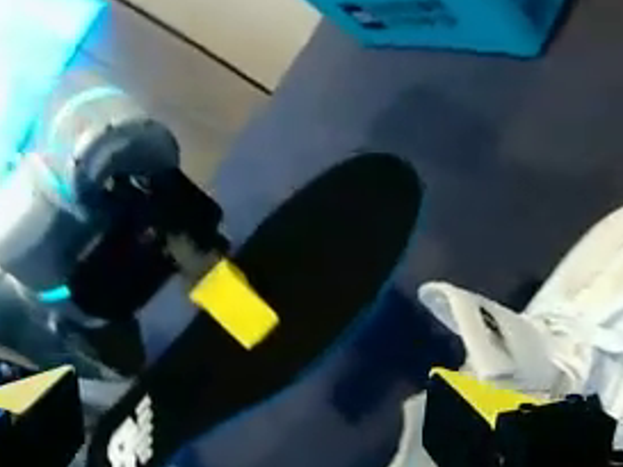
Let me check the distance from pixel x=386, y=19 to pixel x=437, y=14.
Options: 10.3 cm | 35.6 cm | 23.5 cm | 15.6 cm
10.3 cm
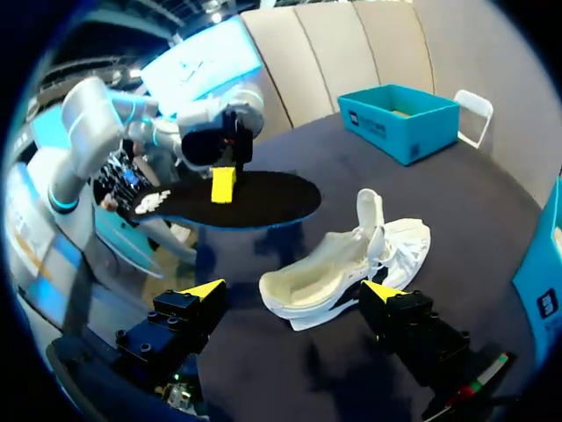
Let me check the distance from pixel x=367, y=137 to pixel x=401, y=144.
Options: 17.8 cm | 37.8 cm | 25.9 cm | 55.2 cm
17.8 cm
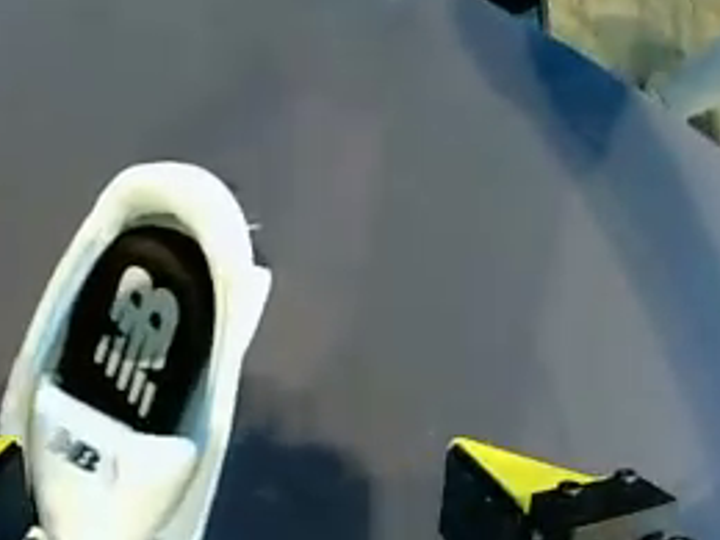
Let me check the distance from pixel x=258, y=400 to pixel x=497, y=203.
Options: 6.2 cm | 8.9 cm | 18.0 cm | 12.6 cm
18.0 cm
